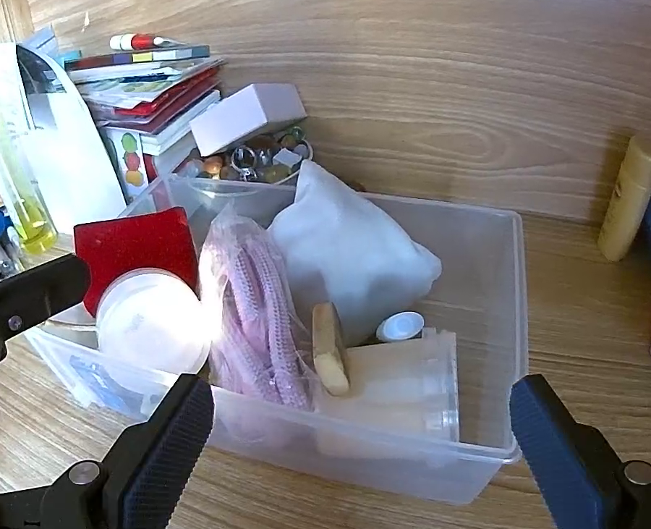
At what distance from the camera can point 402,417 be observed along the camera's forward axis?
175mm

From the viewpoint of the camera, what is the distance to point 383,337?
0.220m

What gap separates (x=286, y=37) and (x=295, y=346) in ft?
0.901

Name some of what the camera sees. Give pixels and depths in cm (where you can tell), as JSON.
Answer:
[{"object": "clear plastic bin", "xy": [482, 248]}, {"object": "white pouch", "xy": [352, 241], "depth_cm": 24.5}]

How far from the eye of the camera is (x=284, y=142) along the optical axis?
367 millimetres

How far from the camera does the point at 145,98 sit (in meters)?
0.296

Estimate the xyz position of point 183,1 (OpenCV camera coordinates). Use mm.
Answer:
(-136, -243, 350)

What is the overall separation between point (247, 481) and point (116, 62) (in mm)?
360

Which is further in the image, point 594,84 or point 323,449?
point 594,84

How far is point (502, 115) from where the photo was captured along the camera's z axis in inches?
12.91

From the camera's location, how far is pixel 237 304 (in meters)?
0.214

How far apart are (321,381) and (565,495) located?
12.4 centimetres

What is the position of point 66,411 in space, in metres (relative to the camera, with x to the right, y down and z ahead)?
(-0.178, 0.099, 0.257)

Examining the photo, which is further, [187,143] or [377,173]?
[377,173]

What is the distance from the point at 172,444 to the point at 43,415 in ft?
0.807

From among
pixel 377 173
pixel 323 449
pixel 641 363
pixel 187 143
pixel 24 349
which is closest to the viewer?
pixel 323 449

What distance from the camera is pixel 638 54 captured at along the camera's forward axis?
0.248m

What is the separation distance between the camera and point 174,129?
1.126 ft
